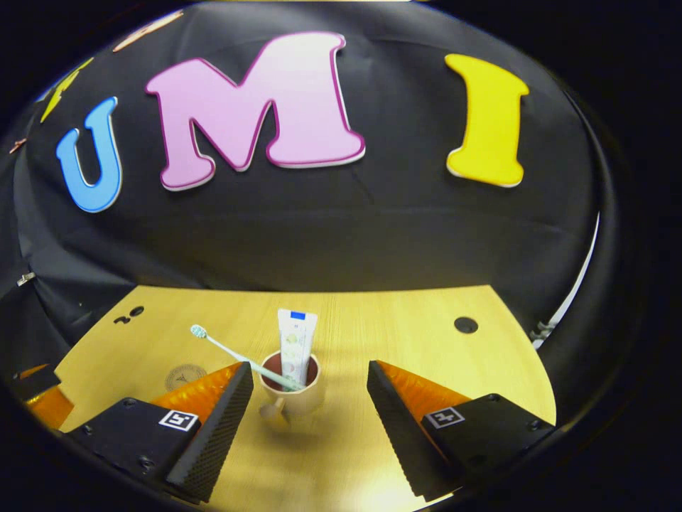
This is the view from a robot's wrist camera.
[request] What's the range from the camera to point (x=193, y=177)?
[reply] 12.6 in
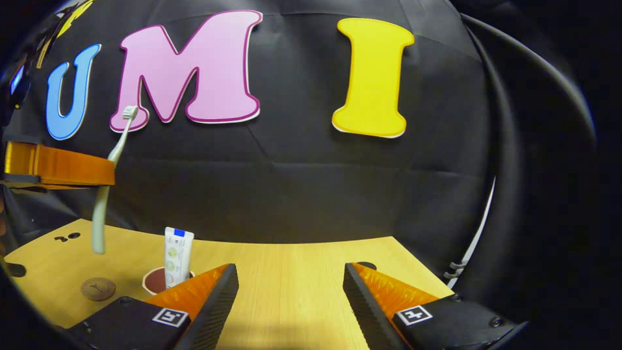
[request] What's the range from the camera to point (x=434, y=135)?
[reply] 17.6 in
